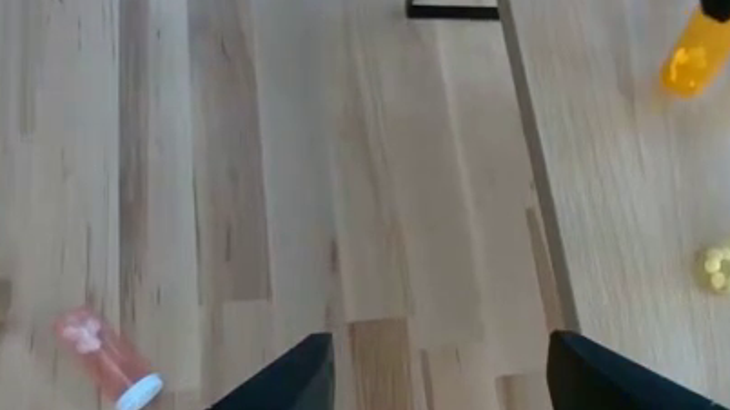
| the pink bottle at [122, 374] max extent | 68 millimeters |
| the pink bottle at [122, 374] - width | 26 millimeters |
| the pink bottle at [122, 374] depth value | 330 millimeters |
